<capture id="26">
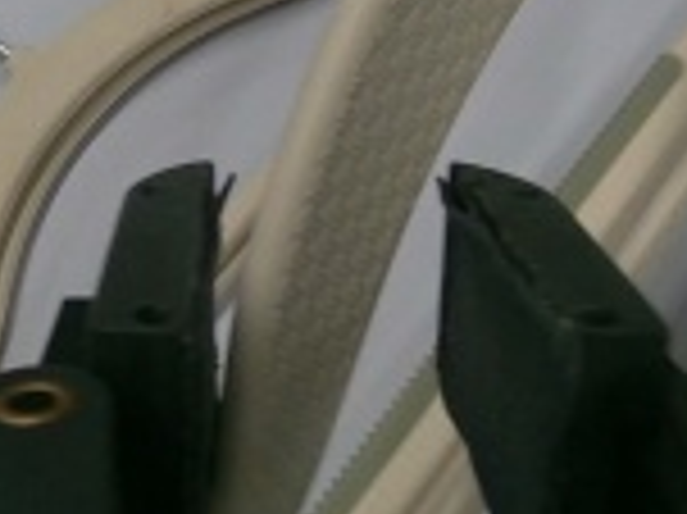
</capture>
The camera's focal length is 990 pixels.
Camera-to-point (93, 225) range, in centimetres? 21.0 cm
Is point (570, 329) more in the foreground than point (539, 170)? yes
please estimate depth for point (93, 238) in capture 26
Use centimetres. 20.8 cm
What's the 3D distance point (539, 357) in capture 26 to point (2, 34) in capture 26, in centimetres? 19.8 cm
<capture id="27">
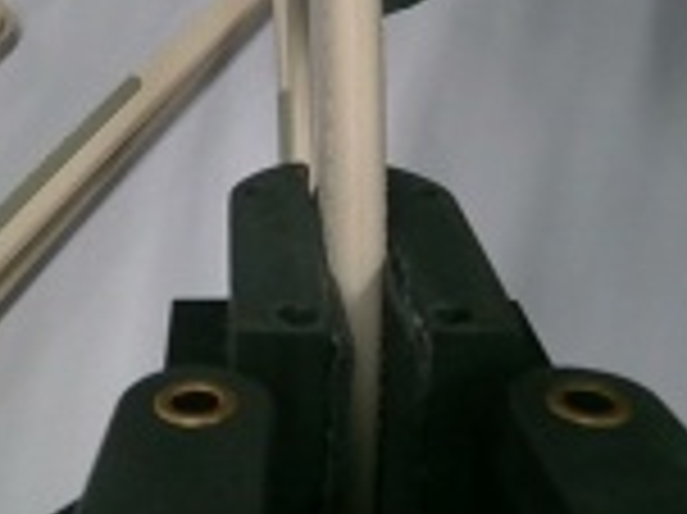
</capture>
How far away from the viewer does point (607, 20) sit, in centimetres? 31.0 cm
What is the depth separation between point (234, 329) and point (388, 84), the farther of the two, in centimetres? 20.9 cm
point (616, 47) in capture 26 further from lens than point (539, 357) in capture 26 yes
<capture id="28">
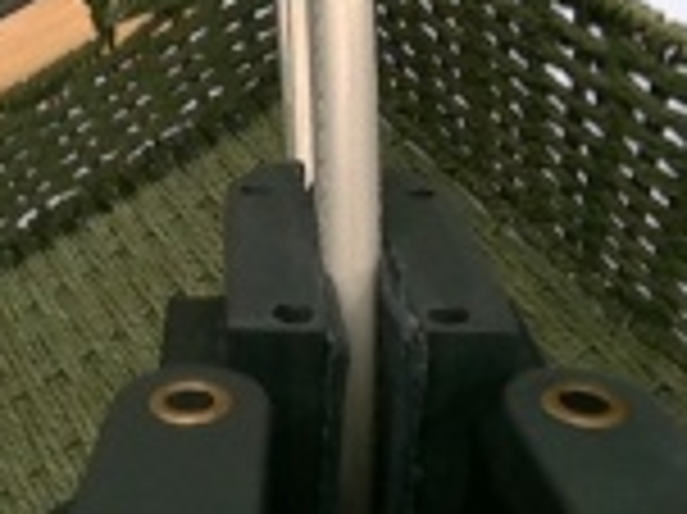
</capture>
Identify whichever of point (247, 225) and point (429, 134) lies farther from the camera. point (429, 134)
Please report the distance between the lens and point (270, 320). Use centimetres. 8.1 cm
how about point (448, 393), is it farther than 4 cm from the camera yes
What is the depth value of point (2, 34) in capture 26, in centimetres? 23.7 cm
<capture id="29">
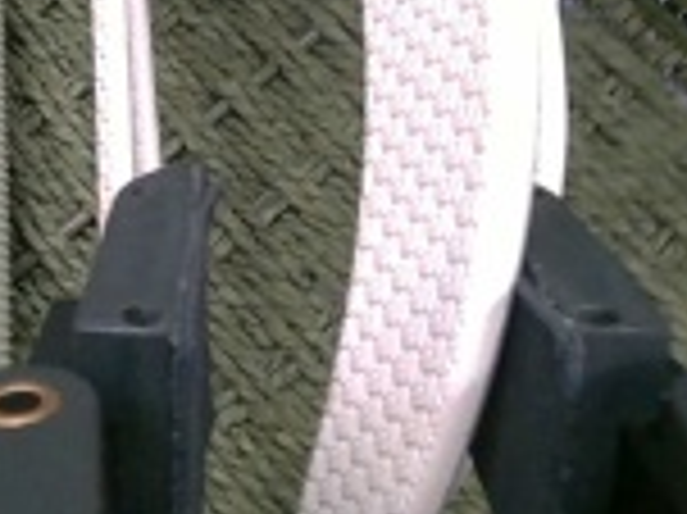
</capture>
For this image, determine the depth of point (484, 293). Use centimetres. 8.2 cm
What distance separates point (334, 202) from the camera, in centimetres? 19.3 cm
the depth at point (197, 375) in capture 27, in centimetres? 7.5 cm
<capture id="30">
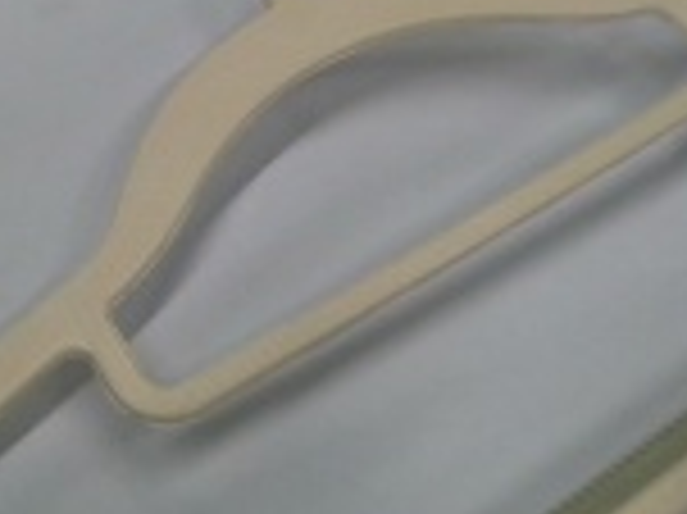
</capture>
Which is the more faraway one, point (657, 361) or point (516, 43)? point (516, 43)
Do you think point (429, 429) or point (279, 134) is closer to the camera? point (429, 429)
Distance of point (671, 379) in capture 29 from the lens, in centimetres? 7.7 cm
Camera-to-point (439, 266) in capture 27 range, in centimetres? 9.0 cm
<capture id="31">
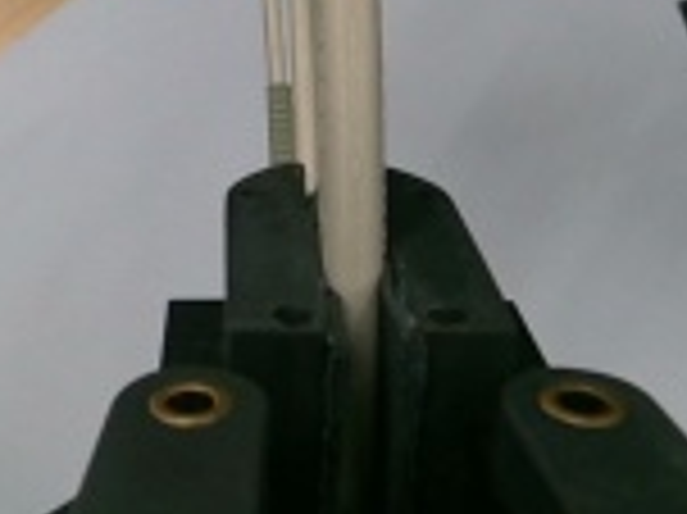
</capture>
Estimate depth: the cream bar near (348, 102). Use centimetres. 8.7 cm
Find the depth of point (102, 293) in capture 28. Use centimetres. 34.2 cm
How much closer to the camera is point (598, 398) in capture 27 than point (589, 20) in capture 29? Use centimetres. 13.0 cm
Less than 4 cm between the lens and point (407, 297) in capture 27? no
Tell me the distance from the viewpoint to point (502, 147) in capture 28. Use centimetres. 32.1 cm
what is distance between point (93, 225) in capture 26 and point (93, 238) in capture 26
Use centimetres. 0.3 cm
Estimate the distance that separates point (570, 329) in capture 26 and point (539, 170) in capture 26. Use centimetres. 13.3 cm
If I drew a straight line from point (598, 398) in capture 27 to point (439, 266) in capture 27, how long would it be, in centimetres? 1.9 cm
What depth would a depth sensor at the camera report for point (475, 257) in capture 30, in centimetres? 21.0 cm
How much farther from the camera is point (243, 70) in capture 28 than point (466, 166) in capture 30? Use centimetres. 15.4 cm
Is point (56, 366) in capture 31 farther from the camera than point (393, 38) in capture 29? yes
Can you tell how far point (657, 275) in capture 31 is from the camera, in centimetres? 40.8 cm
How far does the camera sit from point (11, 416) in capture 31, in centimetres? 37.5 cm
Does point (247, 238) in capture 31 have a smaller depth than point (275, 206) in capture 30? yes
